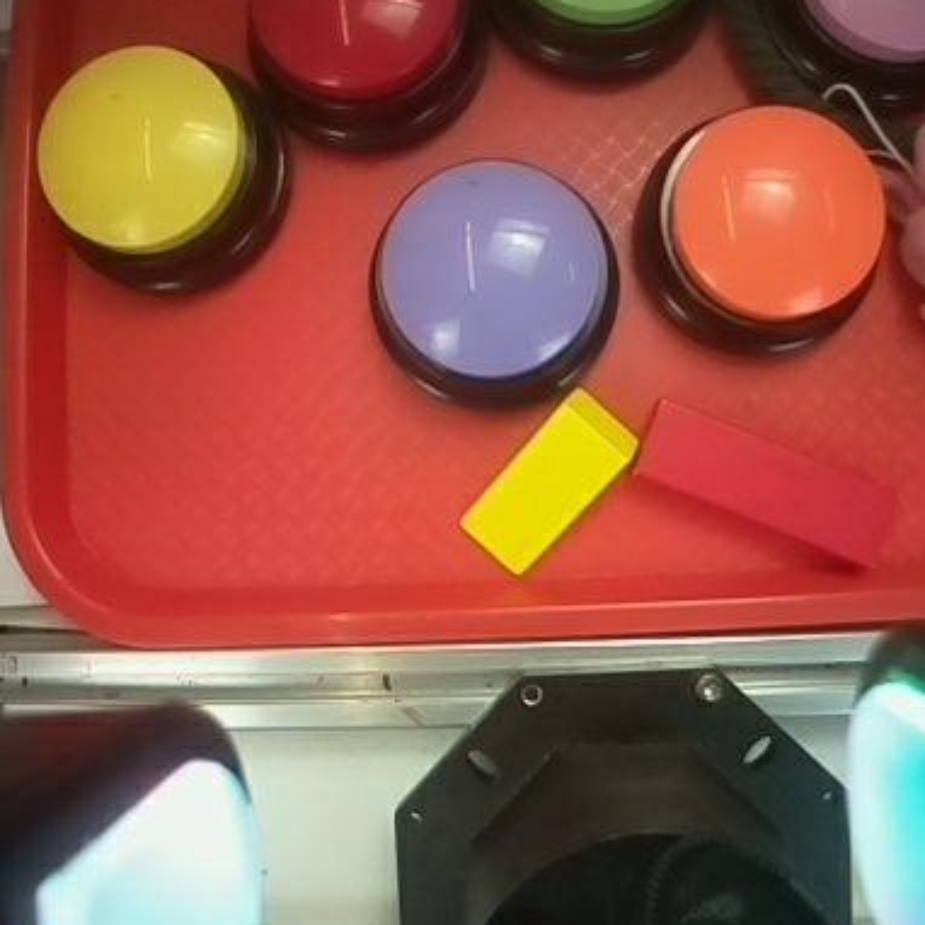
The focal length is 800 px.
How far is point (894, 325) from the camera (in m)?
0.29
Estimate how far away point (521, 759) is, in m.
0.26
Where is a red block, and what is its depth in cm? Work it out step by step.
Position in the image: (763, 483)
Edge pixels: (646, 433), (888, 533)
Apparent span = sqrt((888 - 646)^2 + (533 - 433)^2) = 262 px
Real span ≈ 9.1 cm
Distance = focal length * real span / apparent span = 800 * 9.1 / 262 = 27.8 cm
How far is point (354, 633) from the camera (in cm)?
27.0
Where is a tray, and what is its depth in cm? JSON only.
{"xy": [265, 579], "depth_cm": 28.3}
